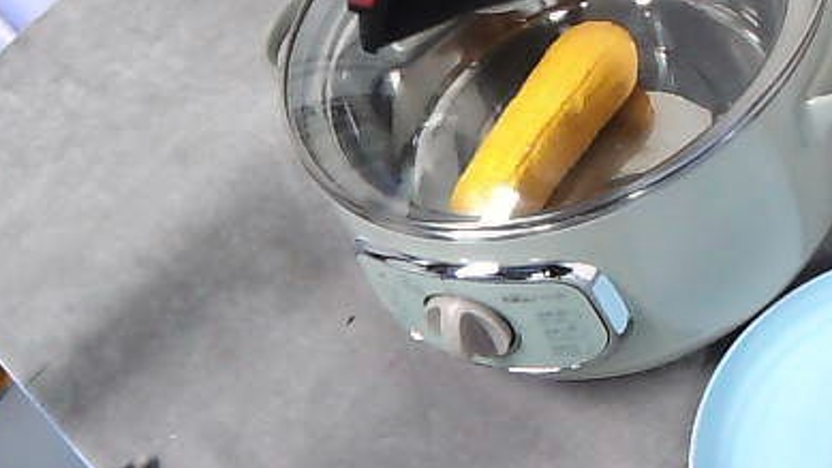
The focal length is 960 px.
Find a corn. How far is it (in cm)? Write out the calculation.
Position in the image: (574, 88)
Endpoints: (512, 100), (582, 153)
Span in pixels = sqrt((582 - 512)^2 + (153 - 100)^2) = 88 px
Real span ≈ 4.1 cm
Depth = focal length * real span / span in pixels = 960 * 4.1 / 88 = 44.7 cm
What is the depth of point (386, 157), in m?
0.46
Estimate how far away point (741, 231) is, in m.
0.38
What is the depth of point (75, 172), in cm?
68.1
